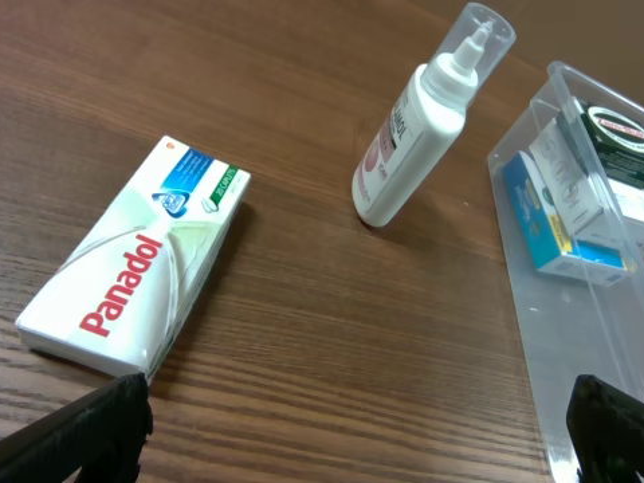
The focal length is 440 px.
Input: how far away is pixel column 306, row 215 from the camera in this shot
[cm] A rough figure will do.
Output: 28
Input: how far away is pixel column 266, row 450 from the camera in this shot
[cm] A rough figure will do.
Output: 20
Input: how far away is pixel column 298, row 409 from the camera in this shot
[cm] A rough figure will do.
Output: 21
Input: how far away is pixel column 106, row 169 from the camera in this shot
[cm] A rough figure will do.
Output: 25
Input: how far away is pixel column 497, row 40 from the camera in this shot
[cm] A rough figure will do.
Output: 21
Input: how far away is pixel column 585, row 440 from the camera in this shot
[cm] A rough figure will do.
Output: 8
